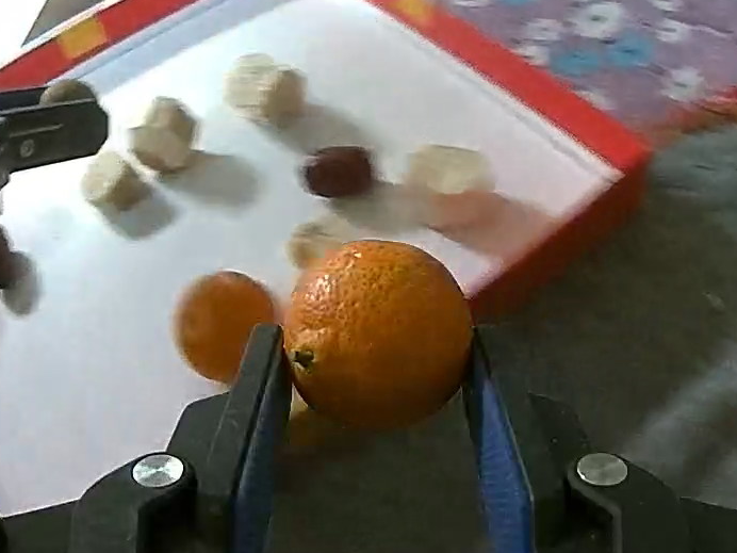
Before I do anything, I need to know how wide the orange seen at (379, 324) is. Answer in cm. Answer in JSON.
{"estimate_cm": 3.1}
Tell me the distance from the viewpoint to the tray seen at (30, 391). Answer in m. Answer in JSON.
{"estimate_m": 0.206}
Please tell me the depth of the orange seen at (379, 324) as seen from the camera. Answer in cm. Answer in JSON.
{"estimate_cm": 10.4}
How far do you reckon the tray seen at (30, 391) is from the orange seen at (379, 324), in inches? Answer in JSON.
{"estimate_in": 6.6}
